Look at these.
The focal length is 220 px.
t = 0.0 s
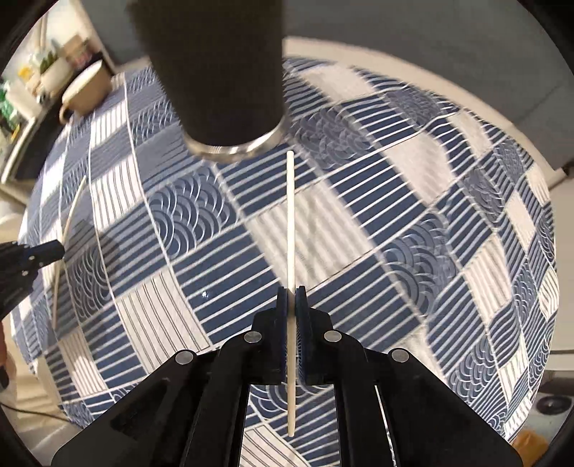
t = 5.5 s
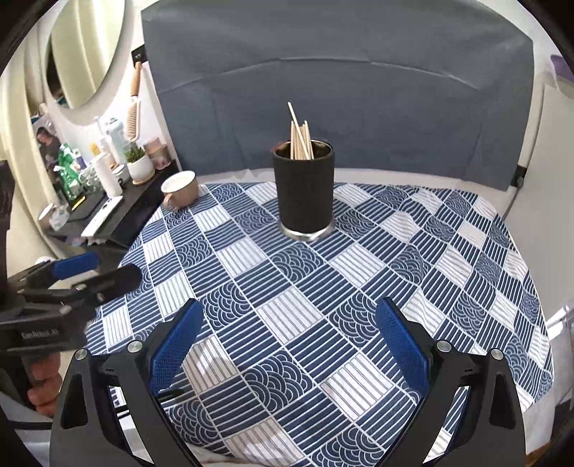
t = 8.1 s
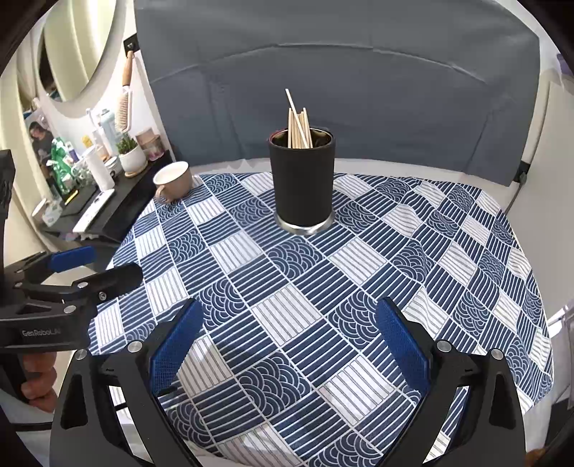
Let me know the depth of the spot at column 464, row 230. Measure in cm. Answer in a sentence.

From the lens, the spot at column 464, row 230 is about 37.1 centimeters away.

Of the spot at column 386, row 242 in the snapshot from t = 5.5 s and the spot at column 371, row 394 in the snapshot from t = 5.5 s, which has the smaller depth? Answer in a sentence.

Comparing the spot at column 386, row 242 in the snapshot from t = 5.5 s with the spot at column 371, row 394 in the snapshot from t = 5.5 s, the nearer to the camera is the spot at column 371, row 394 in the snapshot from t = 5.5 s.

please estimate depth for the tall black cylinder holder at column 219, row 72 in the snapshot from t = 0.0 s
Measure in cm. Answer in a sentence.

The range from the camera to the tall black cylinder holder at column 219, row 72 in the snapshot from t = 0.0 s is 12.6 centimeters.

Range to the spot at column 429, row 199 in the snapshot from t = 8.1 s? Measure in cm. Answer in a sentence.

The distance from the camera to the spot at column 429, row 199 in the snapshot from t = 8.1 s is 44.7 centimeters.

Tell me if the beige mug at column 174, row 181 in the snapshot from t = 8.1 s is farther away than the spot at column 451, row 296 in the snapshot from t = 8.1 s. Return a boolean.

True

